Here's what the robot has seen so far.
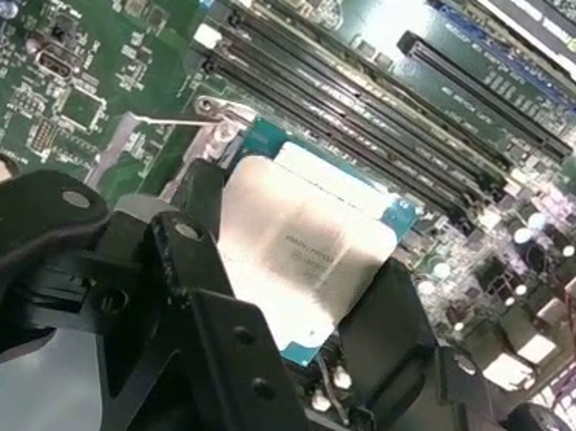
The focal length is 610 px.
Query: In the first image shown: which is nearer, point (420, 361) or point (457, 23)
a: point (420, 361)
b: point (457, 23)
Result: a
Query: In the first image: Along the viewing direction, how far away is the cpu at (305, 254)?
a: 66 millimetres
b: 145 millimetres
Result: b
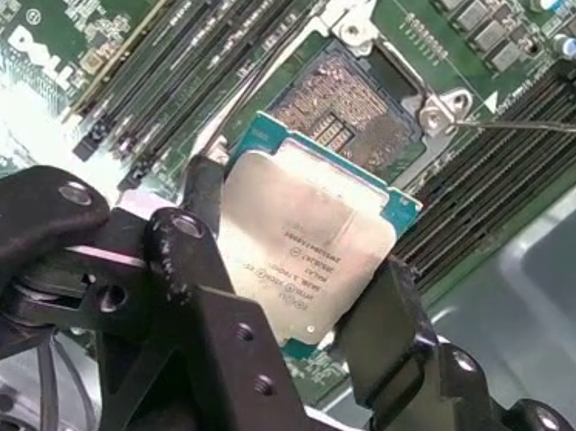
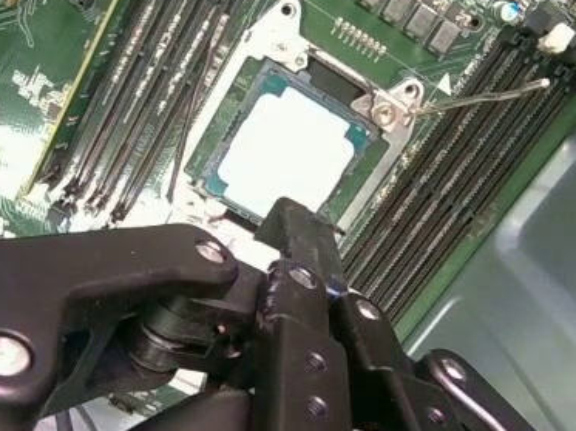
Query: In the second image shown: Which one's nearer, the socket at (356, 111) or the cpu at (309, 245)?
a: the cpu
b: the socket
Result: a
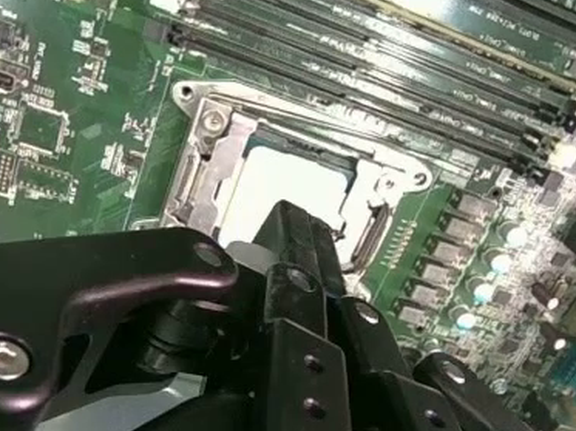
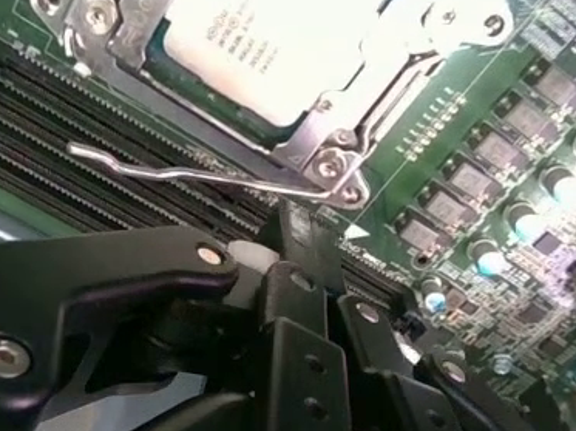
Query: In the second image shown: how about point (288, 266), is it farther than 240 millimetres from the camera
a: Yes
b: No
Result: b
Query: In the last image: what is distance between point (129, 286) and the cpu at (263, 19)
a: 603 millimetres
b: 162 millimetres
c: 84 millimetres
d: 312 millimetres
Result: c
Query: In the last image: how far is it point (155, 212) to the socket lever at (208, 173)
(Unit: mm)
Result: 21 millimetres
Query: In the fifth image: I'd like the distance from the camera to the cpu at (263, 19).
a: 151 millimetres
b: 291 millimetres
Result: a
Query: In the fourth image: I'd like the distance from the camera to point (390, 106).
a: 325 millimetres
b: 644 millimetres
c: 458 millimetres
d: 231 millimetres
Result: d
